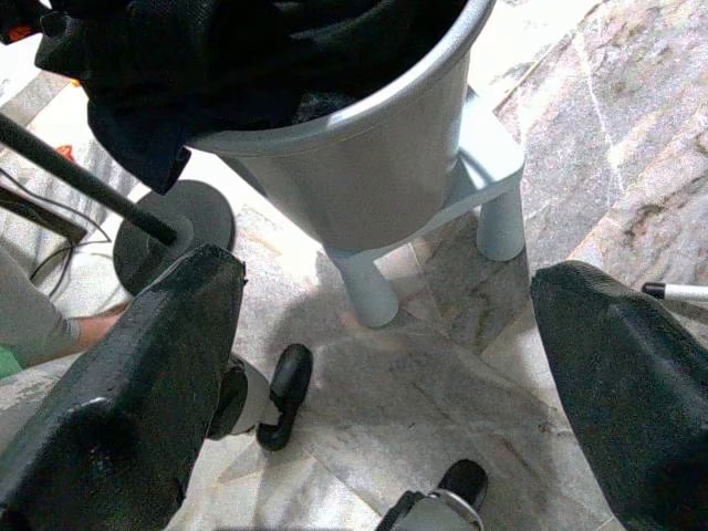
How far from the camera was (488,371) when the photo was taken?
761 mm

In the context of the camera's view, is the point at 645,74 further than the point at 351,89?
Yes

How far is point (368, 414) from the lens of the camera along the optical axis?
30.91 inches

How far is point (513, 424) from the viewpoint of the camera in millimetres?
732

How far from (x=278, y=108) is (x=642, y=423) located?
30.7 centimetres

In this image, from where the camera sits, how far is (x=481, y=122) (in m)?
0.613

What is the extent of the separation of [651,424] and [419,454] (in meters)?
0.748

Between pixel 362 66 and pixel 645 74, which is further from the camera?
pixel 645 74

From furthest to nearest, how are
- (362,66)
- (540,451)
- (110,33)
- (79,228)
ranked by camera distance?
(79,228) > (540,451) > (362,66) > (110,33)

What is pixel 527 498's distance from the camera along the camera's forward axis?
27.55 inches

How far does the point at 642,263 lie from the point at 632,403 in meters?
0.816

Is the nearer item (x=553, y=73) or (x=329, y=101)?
(x=329, y=101)

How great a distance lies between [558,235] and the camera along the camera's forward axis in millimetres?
799

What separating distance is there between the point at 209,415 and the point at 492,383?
73.8 cm

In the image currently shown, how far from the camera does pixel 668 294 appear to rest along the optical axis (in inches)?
27.63

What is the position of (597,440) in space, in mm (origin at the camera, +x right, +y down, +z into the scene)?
(41, 30, 76)

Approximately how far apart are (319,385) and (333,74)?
618 mm

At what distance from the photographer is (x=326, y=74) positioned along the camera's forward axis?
0.317 metres

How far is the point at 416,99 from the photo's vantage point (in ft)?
0.987

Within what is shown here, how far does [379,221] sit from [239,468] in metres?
0.575

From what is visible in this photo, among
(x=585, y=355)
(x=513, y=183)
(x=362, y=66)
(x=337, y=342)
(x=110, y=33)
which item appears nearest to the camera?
(x=585, y=355)

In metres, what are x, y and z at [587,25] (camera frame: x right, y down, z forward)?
(0.471, -0.494, 0.906)

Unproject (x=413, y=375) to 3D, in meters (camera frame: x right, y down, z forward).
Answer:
(0.098, 0.194, 0.786)
